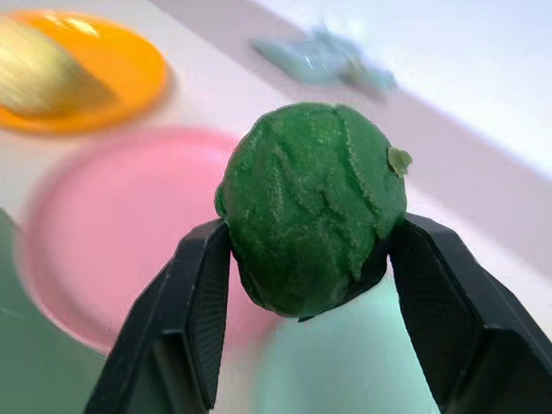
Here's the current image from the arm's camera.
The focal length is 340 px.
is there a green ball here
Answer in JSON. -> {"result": true}
